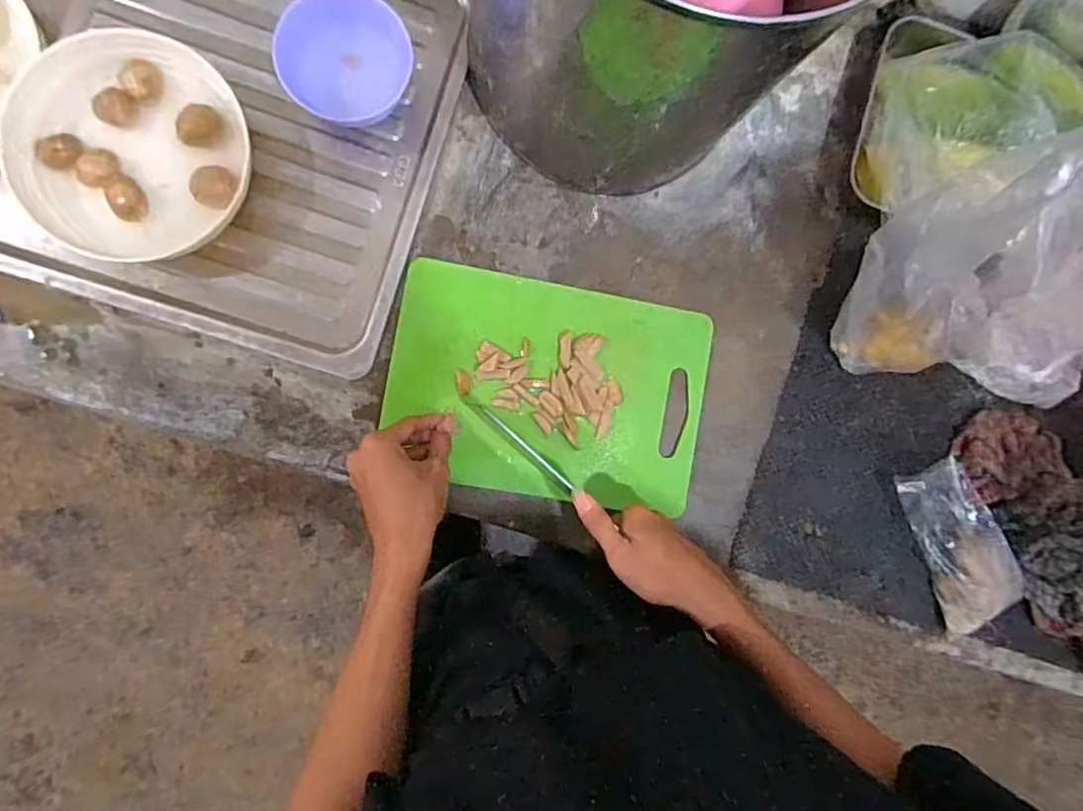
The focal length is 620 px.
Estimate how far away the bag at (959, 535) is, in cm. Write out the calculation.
Edge pixels: (934, 463), (992, 620)
True size ≈ 16.4 cm
Size in pixels = √((992 - 934)² + (620 - 463)²) = 167 px
Depth = focal length · true size / size in pixels = 620 · 16.4 / 167 = 60.9 cm
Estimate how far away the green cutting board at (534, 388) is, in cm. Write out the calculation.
Edge pixels: (390, 359), (701, 418)
True size ≈ 30.0 cm
Size in pixels = √((701 - 390)² + (418 - 359)²) = 317 px
Depth = focal length · true size / size in pixels = 620 · 30.0 / 317 = 58.7 cm
